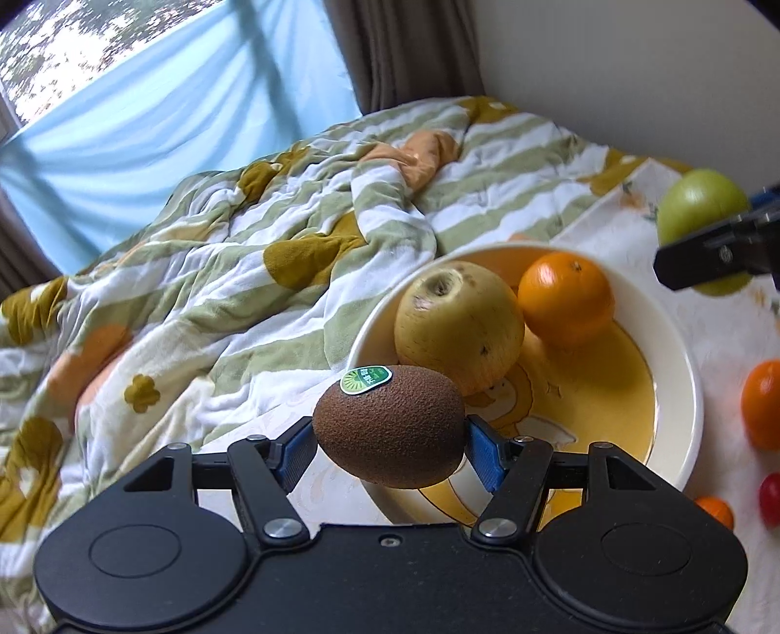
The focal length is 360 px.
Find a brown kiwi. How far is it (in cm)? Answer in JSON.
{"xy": [388, 425], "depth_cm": 12.0}
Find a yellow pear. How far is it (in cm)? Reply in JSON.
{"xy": [456, 325], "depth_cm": 16.8}
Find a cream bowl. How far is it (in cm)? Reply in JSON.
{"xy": [683, 390], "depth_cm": 14.8}
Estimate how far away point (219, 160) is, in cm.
108.6
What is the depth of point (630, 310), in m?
0.19
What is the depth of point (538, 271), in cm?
19.1
